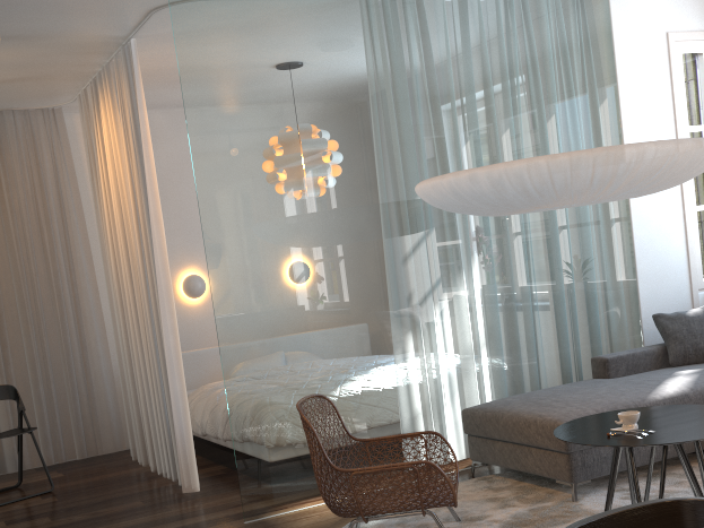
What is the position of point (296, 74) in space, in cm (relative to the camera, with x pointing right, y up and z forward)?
(-30, 102, 556)

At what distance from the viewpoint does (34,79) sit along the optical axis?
6870 mm

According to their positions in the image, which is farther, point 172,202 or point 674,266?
point 172,202

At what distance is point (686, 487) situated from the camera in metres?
4.80

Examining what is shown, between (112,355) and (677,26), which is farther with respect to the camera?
(112,355)

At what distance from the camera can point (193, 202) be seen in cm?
868

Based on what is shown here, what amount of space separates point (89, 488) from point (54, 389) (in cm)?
122

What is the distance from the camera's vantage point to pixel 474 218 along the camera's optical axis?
6.00 metres

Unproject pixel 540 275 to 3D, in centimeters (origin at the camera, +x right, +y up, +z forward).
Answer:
(117, -7, 619)

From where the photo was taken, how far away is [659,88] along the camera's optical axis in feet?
21.9

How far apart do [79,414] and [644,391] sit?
4519 millimetres

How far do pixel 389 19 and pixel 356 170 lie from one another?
34.7 inches

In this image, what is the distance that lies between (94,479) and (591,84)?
14.3 feet

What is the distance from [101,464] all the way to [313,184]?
345 centimetres

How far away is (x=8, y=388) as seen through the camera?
716 cm

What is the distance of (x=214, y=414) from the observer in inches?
264

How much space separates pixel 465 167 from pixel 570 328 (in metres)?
1.23

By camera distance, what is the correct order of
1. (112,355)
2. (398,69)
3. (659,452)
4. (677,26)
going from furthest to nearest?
(112,355)
(677,26)
(398,69)
(659,452)

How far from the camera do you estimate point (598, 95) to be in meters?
6.45

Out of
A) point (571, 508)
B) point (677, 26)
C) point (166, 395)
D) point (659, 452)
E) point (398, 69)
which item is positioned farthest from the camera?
point (677, 26)

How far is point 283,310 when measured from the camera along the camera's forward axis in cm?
545

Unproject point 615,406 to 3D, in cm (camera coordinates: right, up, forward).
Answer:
(134, -72, 501)

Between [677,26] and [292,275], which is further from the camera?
[677,26]
